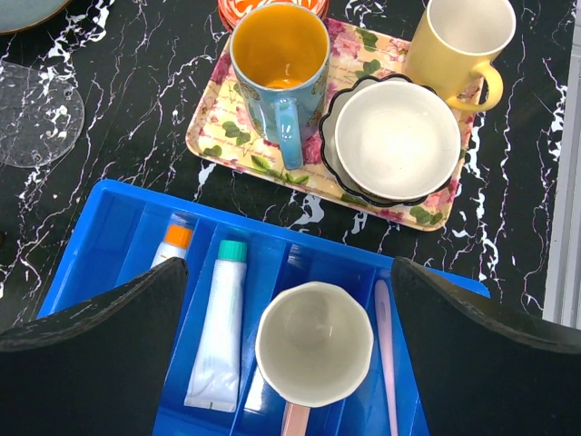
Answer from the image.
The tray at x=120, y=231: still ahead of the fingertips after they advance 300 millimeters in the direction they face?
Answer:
No
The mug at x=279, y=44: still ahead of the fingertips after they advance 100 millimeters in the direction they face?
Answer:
Yes
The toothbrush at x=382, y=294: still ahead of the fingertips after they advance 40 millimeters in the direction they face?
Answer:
Yes
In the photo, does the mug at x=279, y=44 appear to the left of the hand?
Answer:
Yes
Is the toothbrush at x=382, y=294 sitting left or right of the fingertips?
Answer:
Right for the toothbrush at x=382, y=294.
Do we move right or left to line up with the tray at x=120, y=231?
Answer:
Looks like left.
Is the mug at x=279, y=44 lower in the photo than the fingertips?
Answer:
No.
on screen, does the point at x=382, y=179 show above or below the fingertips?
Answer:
In the picture, the point at x=382, y=179 is above the fingertips.
